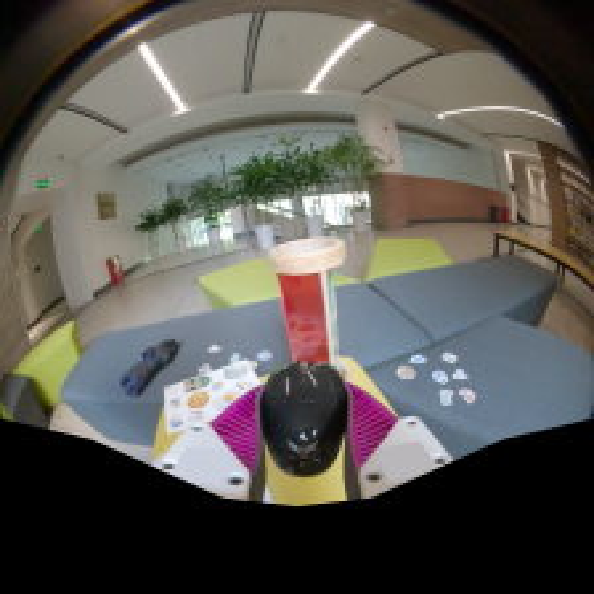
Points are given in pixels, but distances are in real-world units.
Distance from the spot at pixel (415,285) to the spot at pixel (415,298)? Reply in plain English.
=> The straight-line distance between the spot at pixel (415,298) and the spot at pixel (415,285) is 123 mm.
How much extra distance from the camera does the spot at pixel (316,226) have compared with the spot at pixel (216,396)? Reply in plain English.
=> Depth-wise, the spot at pixel (316,226) exceeds the spot at pixel (216,396) by 3481 mm.
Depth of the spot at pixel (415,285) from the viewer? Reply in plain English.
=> The range from the camera to the spot at pixel (415,285) is 831 mm.
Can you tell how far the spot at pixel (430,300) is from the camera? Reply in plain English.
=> The estimated depth of the spot at pixel (430,300) from the camera is 700 mm.
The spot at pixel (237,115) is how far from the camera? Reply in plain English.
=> The range from the camera to the spot at pixel (237,115) is 3532 mm.
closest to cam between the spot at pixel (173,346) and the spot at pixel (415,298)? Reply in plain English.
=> In this photo, of the spot at pixel (173,346) and the spot at pixel (415,298), the one closer to the camera is the spot at pixel (173,346).
